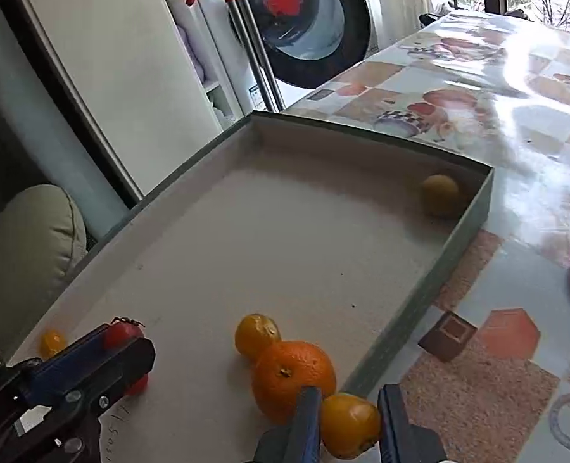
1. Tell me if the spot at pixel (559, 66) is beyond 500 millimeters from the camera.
no
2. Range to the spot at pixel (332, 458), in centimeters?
Roughly 15 centimeters.
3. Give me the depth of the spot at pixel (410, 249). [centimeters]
Its depth is about 21 centimeters.
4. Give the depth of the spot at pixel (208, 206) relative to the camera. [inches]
About 12 inches.
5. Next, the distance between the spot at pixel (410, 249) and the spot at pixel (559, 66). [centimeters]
34 centimeters
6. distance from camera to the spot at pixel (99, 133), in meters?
It's about 0.76 meters away.
